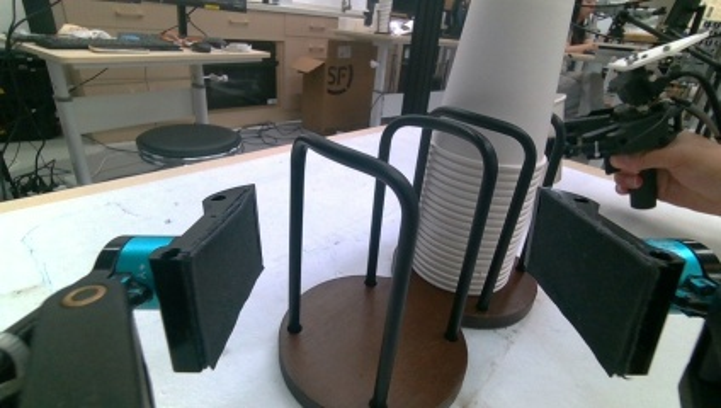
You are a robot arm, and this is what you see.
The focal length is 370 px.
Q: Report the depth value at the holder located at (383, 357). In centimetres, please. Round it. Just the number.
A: 16
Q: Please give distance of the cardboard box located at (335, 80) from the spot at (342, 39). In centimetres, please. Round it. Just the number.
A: 27
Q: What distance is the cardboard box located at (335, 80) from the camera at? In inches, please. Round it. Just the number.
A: 102
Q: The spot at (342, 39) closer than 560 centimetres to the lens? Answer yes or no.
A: Yes.
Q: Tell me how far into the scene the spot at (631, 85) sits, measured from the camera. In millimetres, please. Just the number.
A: 359
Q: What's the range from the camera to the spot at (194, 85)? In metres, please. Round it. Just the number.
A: 1.85
